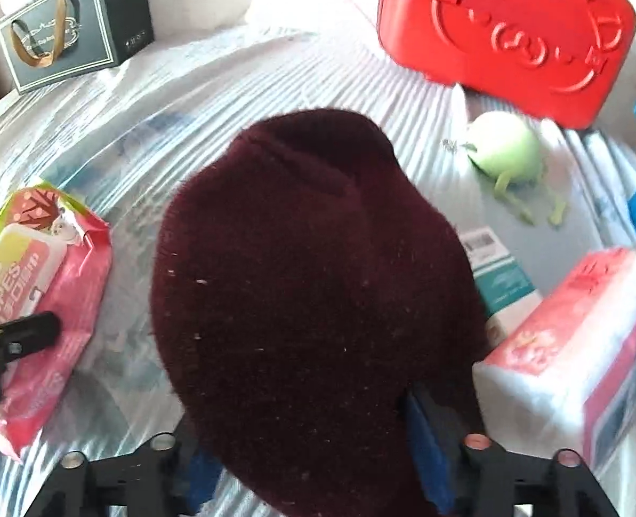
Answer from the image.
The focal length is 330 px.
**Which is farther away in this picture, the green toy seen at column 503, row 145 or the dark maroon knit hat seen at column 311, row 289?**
The green toy

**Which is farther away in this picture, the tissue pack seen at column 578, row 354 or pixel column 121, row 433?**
Pixel column 121, row 433

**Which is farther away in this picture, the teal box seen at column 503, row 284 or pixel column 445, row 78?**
Pixel column 445, row 78

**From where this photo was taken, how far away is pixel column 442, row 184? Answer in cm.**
23.0 cm

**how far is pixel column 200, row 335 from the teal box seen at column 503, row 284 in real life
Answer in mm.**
133 mm

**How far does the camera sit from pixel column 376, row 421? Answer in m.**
0.092 m

